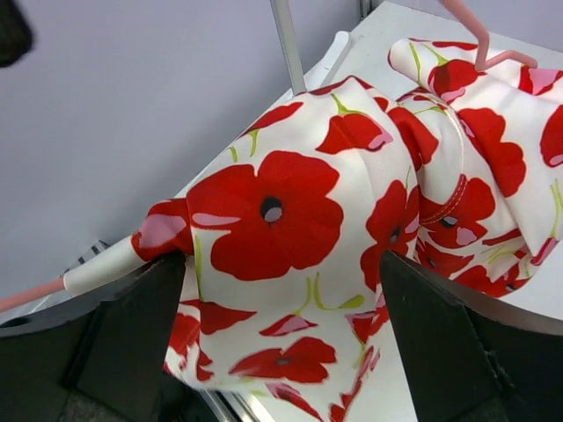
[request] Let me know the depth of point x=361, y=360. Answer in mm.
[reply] around 176mm
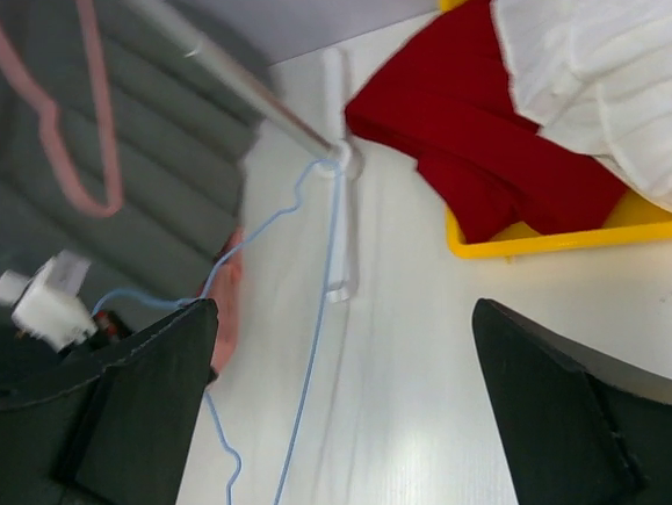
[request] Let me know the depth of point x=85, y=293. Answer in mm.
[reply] around 464mm
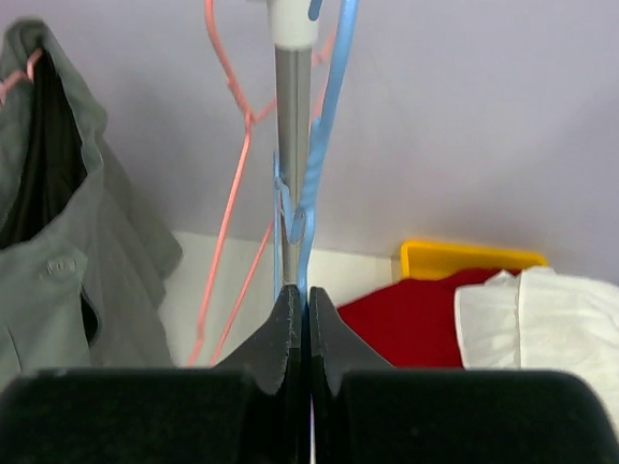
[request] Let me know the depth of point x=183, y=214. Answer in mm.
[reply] around 709mm
